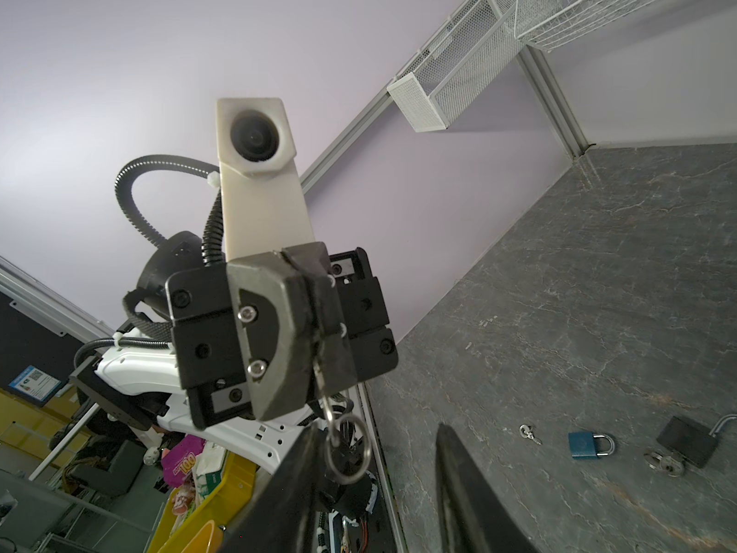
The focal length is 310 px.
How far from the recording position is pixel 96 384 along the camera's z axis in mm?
368

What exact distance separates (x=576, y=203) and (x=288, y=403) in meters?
0.669

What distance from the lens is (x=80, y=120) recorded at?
0.556 m

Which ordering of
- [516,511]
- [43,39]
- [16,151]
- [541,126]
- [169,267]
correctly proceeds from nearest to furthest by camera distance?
[169,267], [516,511], [43,39], [16,151], [541,126]

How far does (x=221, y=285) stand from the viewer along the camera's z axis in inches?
5.64

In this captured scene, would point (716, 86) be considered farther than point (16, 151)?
No

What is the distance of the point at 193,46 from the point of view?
54.9cm

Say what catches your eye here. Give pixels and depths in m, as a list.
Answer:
- ringed key (666,463): 0.286 m

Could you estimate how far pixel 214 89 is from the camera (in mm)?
574

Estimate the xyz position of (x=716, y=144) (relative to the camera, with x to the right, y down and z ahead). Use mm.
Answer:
(532, -190, 451)

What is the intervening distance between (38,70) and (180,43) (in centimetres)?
23.4

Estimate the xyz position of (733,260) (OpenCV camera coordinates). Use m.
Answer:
(0.423, -0.018, 0.347)

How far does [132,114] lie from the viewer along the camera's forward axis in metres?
0.565

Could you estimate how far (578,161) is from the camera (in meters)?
0.668

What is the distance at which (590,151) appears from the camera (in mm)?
659

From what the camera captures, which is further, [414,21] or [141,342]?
[414,21]

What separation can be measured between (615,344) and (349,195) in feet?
1.672

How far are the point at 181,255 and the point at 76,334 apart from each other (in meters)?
0.629
